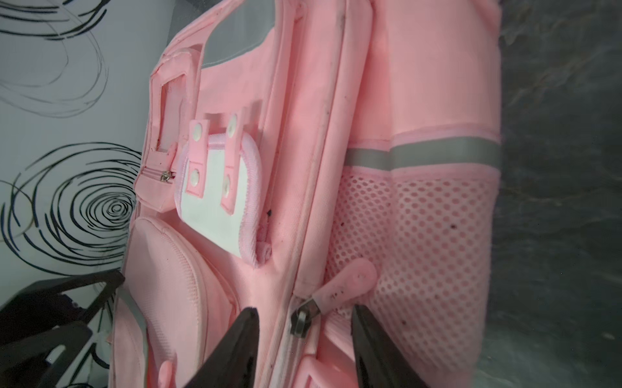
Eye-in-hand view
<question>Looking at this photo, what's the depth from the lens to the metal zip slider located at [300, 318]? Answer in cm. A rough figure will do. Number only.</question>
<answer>10</answer>
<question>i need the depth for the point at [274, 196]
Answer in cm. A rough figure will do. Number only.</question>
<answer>12</answer>
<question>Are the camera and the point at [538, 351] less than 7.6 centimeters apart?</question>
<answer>no</answer>
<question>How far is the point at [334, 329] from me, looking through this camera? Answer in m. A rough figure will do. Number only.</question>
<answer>0.10</answer>
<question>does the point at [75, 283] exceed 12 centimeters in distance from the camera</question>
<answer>yes</answer>
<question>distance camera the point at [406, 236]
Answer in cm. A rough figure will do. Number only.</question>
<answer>9</answer>
